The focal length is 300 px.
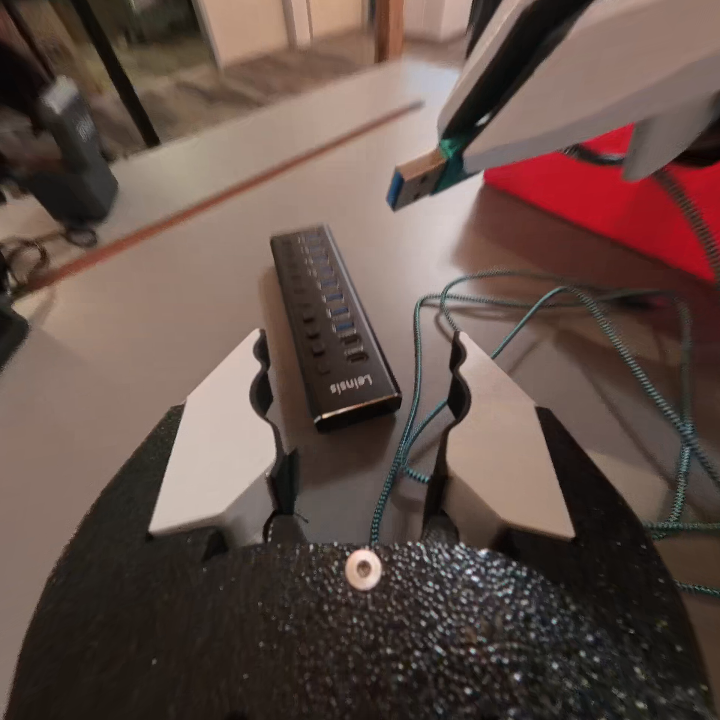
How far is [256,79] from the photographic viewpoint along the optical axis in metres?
2.77

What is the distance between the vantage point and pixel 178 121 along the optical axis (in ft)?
7.47

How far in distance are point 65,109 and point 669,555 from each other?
493 millimetres

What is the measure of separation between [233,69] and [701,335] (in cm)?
417.6

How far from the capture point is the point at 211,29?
276.8 centimetres

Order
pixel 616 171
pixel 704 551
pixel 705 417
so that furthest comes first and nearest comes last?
pixel 616 171, pixel 705 417, pixel 704 551

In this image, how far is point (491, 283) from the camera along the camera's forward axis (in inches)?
9.50

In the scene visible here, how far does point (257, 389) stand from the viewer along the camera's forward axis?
0.10 meters

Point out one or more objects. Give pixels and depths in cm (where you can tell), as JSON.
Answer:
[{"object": "black multi-port USB hub", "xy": [335, 331], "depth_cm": 18.8}, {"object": "red bin", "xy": [603, 202], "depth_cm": 25.0}, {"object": "teal braided cable", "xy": [419, 350]}, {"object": "plug", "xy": [417, 181], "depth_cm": 7.2}, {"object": "brown strip", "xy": [233, 191], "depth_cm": 32.8}]

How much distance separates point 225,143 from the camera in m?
0.40

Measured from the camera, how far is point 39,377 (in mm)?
203

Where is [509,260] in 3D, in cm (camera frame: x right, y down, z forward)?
(12.7, -8.5, 25.6)

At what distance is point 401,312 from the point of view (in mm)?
227

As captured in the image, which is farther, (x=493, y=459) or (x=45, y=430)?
(x=45, y=430)

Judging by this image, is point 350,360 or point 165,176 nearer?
point 350,360

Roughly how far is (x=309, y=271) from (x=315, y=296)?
2.5 cm

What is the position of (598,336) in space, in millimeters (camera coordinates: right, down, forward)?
(165, -17, 210)

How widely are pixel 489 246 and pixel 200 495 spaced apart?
281 mm
